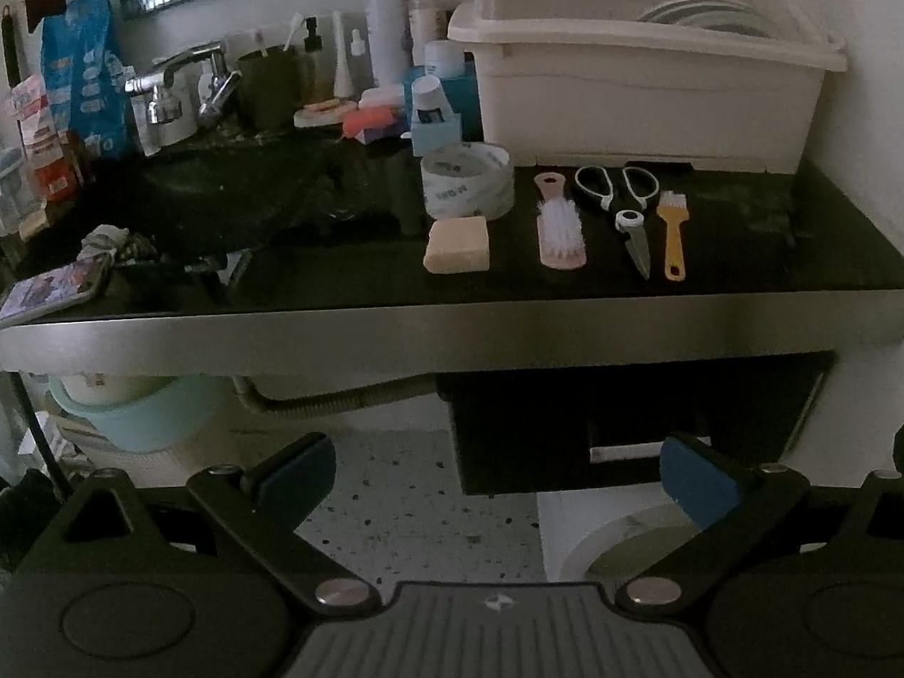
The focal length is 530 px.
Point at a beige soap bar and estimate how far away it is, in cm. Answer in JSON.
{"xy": [456, 242], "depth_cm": 39.8}
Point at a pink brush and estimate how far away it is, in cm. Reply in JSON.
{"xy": [559, 230], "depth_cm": 40.8}
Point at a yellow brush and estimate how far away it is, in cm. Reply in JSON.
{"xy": [673, 235], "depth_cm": 42.9}
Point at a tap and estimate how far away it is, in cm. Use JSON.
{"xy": [217, 62], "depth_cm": 64.5}
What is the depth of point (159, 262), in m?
0.436
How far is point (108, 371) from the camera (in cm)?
41.3
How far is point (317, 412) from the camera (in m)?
0.848
